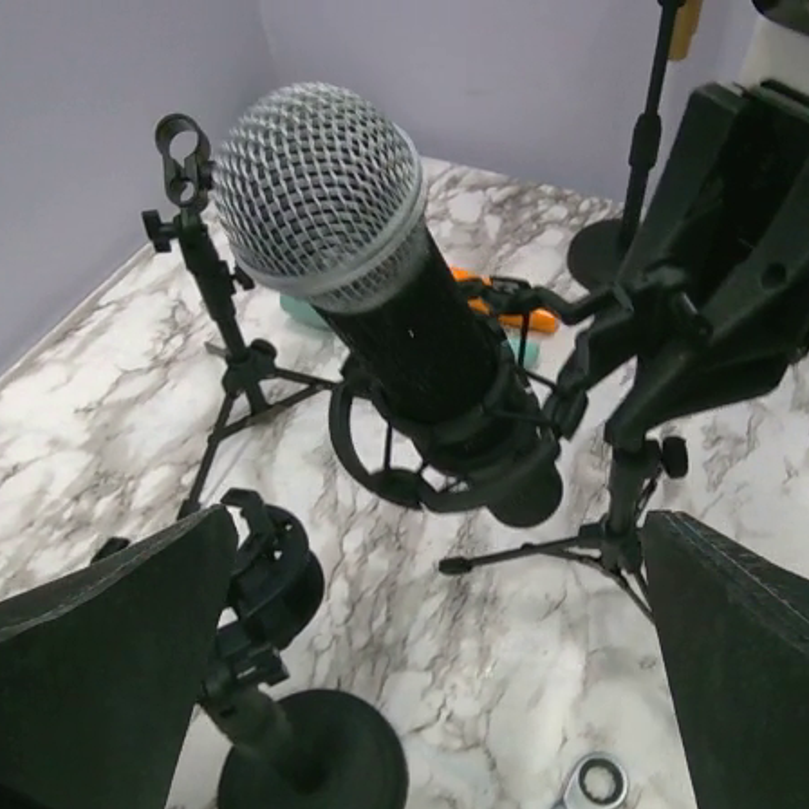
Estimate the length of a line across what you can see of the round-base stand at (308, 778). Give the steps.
True size ~ 10.9 cm
Endpoints: (221, 778), (407, 778)
Apparent size = 407 - 221 = 186 px
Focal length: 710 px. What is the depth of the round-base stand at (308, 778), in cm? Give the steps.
Distance from the camera = focal length * true size / apparent size = 710 * 10.9 / 186 = 41.6 cm
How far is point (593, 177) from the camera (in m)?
0.784
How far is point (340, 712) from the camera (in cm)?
43.2
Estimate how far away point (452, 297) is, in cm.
21.0
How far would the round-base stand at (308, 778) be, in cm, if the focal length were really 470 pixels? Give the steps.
Distance from the camera = focal length * true size / apparent size = 470 * 10.9 / 186 = 27.5 cm
